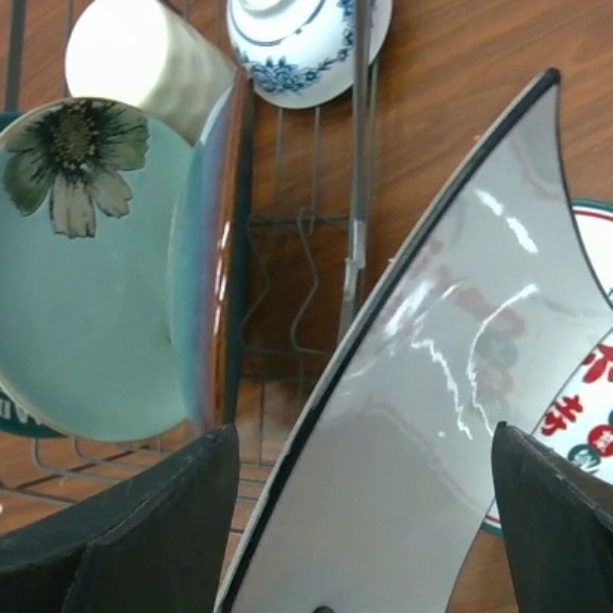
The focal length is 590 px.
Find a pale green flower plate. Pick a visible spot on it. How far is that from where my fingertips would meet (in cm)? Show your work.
Where the fingertips would meet: pixel (363, 438), depth ≈ 14.9 cm
Pale green flower plate: pixel (74, 190), depth ≈ 32.4 cm
Ahead = object depth − fingertip depth = 32.4 − 14.9 = 17.5 cm
Right of the fingertips ≈ -16.2 cm
Down from the fingertips ≈ -11.6 cm
Distance = √(ahead² + right² + down²) = √(17.5² + (-16.2)² + (-11.6)²) = 26.5 cm
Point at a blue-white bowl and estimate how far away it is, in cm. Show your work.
Location: (292, 45)
Edges: (236, 54), (353, 54)
Apparent size = 353 − 236 = 117 px
True size ≈ 7.9 cm
Depth = focal length × true size ÷ apparent size = 590 × 7.9 ÷ 117 = 39.8 cm
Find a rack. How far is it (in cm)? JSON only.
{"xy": [292, 235], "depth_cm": 43.2}
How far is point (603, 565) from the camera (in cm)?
7.9
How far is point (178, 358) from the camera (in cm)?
26.8
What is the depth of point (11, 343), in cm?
28.8
